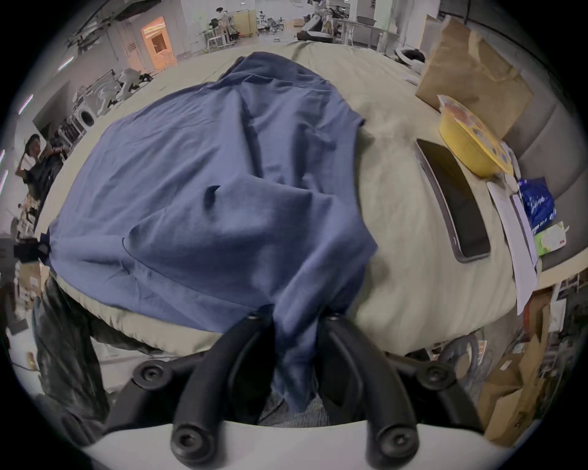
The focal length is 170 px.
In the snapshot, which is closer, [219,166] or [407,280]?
[407,280]

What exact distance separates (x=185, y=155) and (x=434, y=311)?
0.981ft

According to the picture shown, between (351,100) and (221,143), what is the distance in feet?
0.67

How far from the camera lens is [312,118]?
0.17 meters

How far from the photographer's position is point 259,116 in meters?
0.18

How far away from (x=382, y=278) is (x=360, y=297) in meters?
0.02

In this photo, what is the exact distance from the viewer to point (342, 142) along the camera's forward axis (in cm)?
16.1

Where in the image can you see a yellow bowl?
[467,142]

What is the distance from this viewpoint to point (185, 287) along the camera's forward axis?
11.8cm

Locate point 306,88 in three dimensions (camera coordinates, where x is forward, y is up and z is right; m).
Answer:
(0.207, 0.227, 0.020)

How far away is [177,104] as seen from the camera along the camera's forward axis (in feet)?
0.74

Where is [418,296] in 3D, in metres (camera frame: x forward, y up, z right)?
(0.114, -0.050, 0.102)

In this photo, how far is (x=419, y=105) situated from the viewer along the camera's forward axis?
9.05 inches

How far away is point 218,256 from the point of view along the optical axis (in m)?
0.11

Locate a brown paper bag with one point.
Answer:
(471, 76)

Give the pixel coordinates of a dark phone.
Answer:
[454,198]

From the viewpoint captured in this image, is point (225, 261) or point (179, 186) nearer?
point (225, 261)

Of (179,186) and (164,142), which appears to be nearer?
(179,186)

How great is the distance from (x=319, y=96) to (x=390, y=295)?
0.26 meters

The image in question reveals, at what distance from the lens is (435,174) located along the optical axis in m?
0.15
